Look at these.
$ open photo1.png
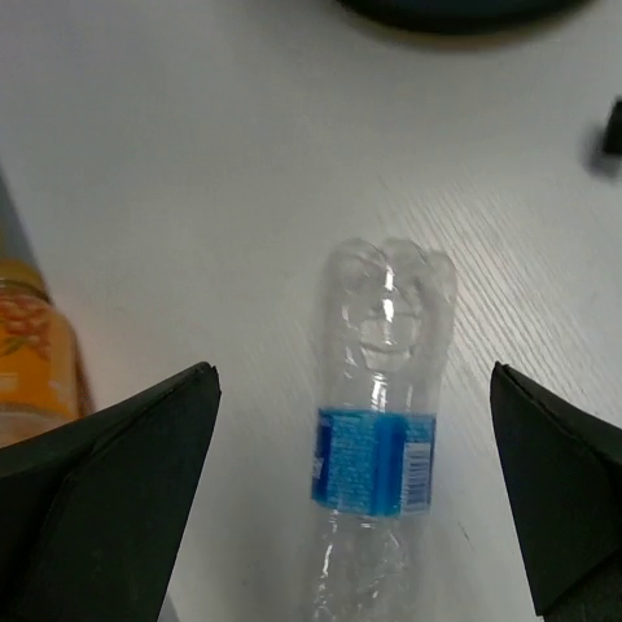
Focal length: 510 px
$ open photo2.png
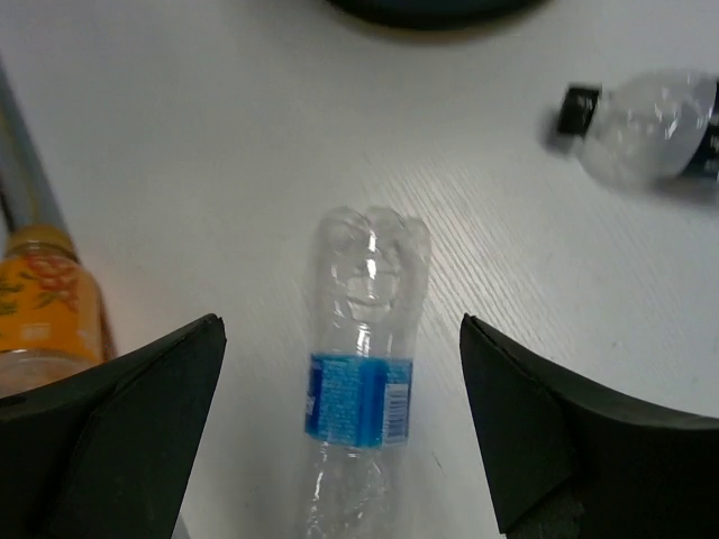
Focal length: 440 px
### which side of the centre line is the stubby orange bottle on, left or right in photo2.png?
Left

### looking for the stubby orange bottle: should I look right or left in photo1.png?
Left

